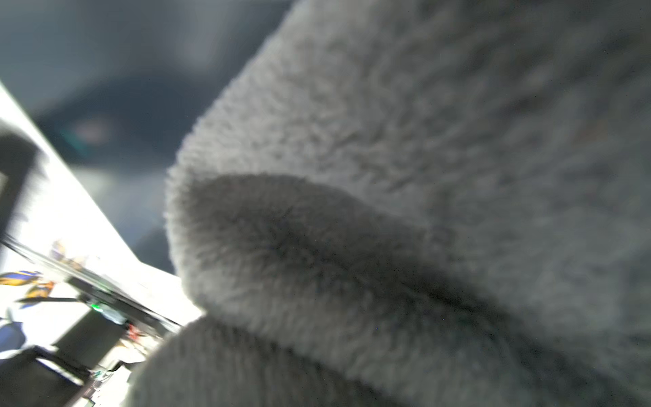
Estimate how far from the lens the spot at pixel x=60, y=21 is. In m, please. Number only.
0.06
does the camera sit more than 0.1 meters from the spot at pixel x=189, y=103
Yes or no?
No
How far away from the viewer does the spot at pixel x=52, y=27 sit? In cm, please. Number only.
6
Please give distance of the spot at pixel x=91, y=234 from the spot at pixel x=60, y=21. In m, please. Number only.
0.15
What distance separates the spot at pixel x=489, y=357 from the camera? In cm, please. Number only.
5
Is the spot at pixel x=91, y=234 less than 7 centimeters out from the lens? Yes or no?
No
